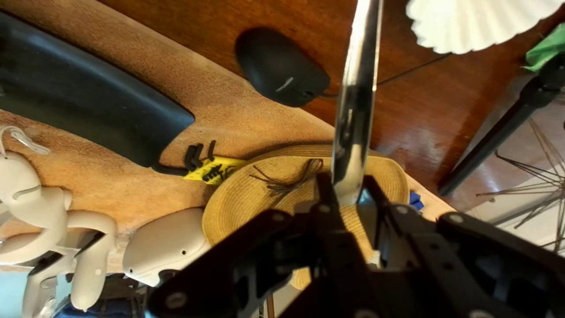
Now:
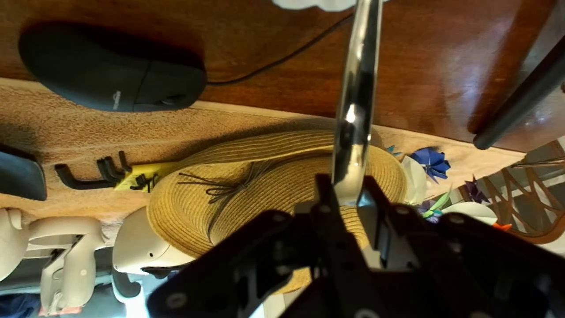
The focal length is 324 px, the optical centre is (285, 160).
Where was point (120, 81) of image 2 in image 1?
[294, 72]
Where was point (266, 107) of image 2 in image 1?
[332, 124]
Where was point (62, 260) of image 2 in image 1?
[59, 266]
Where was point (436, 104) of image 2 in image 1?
[426, 149]
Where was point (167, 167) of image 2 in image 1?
[240, 162]
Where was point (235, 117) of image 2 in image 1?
[311, 126]
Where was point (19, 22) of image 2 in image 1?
[252, 23]
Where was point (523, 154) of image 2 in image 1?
hidden
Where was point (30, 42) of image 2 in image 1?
[254, 35]
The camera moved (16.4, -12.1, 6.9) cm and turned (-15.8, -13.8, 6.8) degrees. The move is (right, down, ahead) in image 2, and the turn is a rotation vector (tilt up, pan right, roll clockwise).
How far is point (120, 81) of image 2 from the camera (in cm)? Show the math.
Same point in image 1: (294, 72)
Lens distortion: small
With the camera's turn undone = (294, 72) rotated by (15.8, 13.8, -6.8) degrees = (363, -46)
Shift in x = 363 - 120 = 243 px
Pixels from centre = 363 - 285 = 78 px
Depth = (focal length × move right - pixels from centre × move ahead) / shift = (324 × 16.4 - 78 × 6.9) / 243 = (5313.6 - 538.2) / 243 = 4775.4 / 243 = 19.7 cm
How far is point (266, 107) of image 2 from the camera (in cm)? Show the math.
Same point in image 1: (332, 124)
Lens distortion: small
With the camera's turn undone = (332, 124) rotated by (15.8, 13.8, -6.8) degrees = (413, 10)
Shift in x = 413 - 266 = 147 px
Pixels from centre = 413 - 285 = 128 px
Depth = (focal length × move right - pixels from centre × move ahead) / shift = (324 × 16.4 - 128 × 6.9) / 147 = (5313.6 - 883.2) / 147 = 4430.4 / 147 = 30.1 cm
